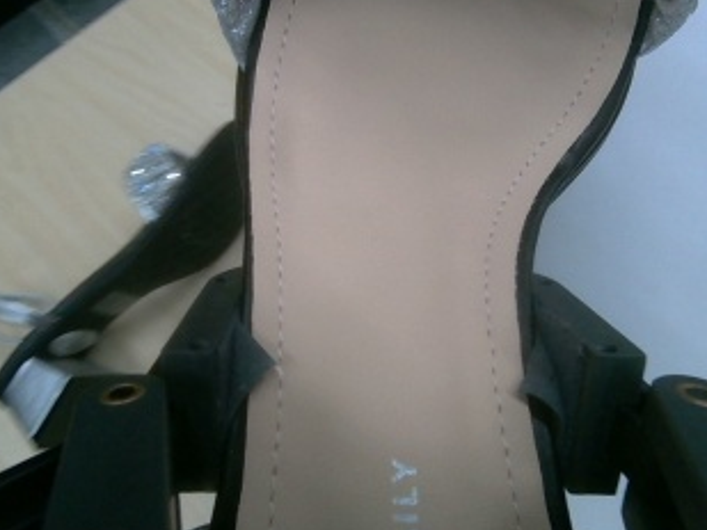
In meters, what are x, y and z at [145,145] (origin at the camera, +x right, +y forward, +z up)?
(-0.166, 0.389, 0.096)

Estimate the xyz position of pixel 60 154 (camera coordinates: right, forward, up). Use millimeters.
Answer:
(-236, 389, 90)

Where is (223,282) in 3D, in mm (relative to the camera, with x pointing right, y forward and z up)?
(-25, 93, -3)

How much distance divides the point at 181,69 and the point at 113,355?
0.24 meters

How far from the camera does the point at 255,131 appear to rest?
3.61 inches

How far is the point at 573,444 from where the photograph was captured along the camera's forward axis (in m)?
0.08

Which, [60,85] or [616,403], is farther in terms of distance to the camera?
[60,85]

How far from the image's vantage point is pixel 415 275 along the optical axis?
87 millimetres

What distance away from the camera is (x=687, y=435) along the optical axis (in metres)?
0.06

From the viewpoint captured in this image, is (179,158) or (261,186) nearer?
(261,186)

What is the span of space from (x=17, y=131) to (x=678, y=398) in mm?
478

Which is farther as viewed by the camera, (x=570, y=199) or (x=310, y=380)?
(x=570, y=199)

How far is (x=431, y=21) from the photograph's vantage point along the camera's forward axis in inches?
3.76

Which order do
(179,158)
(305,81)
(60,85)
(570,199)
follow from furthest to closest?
(60,85) > (570,199) > (179,158) > (305,81)

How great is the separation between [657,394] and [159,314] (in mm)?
331

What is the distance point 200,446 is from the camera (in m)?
0.07

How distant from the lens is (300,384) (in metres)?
0.08

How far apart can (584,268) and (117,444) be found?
338mm

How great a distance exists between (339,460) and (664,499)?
4.4 centimetres

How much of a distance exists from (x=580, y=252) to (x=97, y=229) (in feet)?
1.15

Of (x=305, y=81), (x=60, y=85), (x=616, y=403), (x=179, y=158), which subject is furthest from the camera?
(x=60, y=85)

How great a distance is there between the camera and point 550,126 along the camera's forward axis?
0.307ft

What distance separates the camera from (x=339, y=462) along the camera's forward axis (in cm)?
7.9
